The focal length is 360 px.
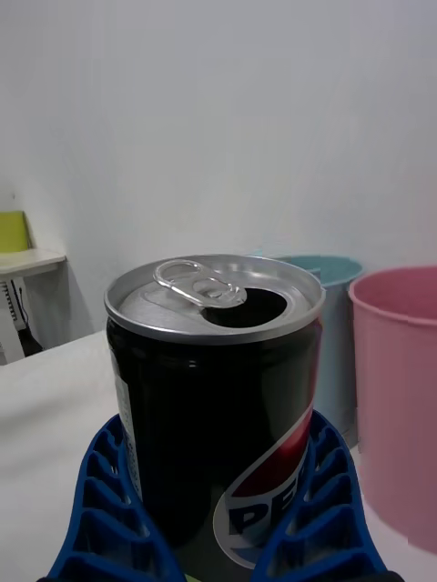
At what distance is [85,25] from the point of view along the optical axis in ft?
2.85

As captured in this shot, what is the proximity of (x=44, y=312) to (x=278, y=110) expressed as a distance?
224.3cm

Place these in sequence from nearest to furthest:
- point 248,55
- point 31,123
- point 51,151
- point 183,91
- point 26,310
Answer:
point 248,55 → point 183,91 → point 51,151 → point 31,123 → point 26,310

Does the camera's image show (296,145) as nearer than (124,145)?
Yes

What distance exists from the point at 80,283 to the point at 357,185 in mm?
1287

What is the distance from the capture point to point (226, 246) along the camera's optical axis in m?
0.67

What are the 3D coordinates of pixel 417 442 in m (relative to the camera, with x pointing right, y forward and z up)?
(0.166, 0.289, -0.122)

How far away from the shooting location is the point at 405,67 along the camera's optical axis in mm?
365

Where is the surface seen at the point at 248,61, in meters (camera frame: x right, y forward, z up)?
(0.050, 0.516, 0.339)

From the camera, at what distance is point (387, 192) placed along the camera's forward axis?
41.3 centimetres

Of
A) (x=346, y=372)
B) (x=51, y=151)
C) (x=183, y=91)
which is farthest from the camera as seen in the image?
(x=51, y=151)

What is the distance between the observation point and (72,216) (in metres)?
1.34

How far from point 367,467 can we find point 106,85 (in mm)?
950

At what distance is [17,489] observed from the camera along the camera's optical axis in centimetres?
44.1

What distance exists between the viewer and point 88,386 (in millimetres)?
671

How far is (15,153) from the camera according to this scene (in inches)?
68.42

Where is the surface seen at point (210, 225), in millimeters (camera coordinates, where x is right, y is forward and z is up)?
(-8, 693, 131)

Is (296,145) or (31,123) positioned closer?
(296,145)

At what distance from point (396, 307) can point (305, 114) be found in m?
0.28

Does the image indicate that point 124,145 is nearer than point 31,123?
Yes

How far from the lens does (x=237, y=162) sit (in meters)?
0.59

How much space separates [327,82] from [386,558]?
0.51 meters

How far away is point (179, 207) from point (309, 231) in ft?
1.10
